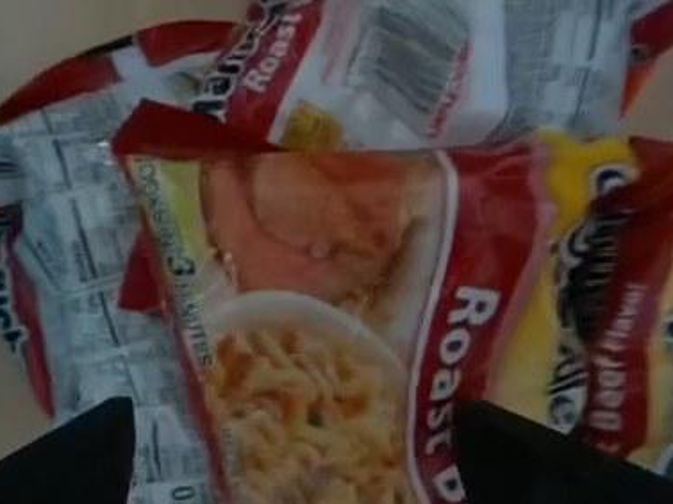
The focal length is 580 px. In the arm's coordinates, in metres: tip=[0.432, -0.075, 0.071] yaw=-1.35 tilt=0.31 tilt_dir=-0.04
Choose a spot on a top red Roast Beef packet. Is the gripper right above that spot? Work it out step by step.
Top red Roast Beef packet: at (336, 358)
Spot straight below the gripper: (304, 427)
Gap right in the picture ≈ 0.005 m
Gap up in the picture ≈ 0.013 m
Picture right, in the arm's axes = (cos(yaw), sin(yaw)) = (cos(-1.35), sin(-1.35)) = (0.219, -0.976)
Picture up, in the arm's axes = (-sin(yaw), cos(yaw)) = (0.976, 0.219)
Move = gap right × picture right + gap up × picture up = 0.005 × (0.219, -0.976) + 0.013 × (0.976, 0.219) = (0.014, -0.002) m
New position = tip + move = (0.432, -0.075) + (0.014, -0.002) = (0.446, -0.077) m
Distance to move = √(0.014² + (-0.002)²) = 0.014 m
Lined up (within 0.02 m)? 0.014 < 0.02, so yes
